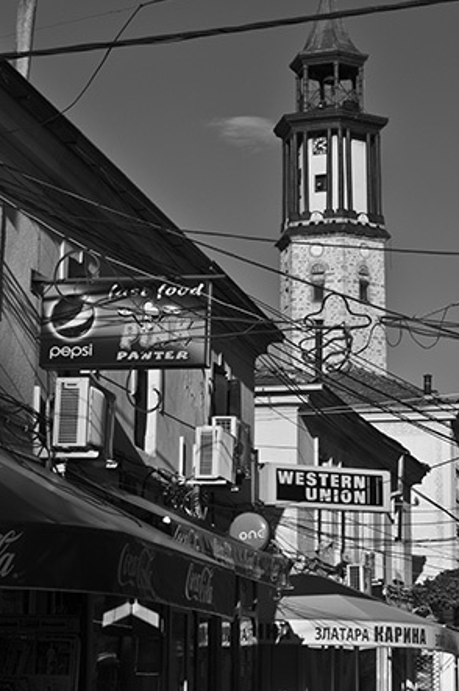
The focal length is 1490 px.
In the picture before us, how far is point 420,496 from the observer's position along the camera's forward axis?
146ft

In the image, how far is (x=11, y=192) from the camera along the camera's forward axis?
14444mm

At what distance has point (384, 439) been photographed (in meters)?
37.3

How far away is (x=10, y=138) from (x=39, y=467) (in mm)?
3260

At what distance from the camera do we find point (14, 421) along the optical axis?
574 inches

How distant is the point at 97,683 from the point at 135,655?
144cm

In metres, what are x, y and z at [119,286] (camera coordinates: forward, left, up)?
(14.00, 1.03, 0.56)

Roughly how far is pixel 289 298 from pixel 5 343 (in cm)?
5451

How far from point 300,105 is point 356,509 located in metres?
56.9

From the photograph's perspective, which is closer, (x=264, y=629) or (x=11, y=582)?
(x=11, y=582)

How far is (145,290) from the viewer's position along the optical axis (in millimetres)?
13962

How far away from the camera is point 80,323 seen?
14.4 meters

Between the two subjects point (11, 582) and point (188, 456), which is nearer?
point (11, 582)

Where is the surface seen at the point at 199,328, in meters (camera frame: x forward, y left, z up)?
(13.85, 0.28, 0.16)

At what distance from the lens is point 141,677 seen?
1837 centimetres

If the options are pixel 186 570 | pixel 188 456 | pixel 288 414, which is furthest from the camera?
pixel 288 414

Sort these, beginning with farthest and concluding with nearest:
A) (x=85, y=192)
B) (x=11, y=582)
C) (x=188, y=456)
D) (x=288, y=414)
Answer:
1. (x=288, y=414)
2. (x=188, y=456)
3. (x=85, y=192)
4. (x=11, y=582)

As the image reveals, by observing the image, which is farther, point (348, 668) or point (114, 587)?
point (348, 668)

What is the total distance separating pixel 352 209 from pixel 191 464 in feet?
173

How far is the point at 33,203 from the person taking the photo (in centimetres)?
1489

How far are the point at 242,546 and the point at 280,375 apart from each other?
795 cm

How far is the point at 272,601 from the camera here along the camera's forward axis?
19.5 metres

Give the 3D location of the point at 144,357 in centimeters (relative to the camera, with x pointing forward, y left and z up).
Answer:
(1375, 78, -11)
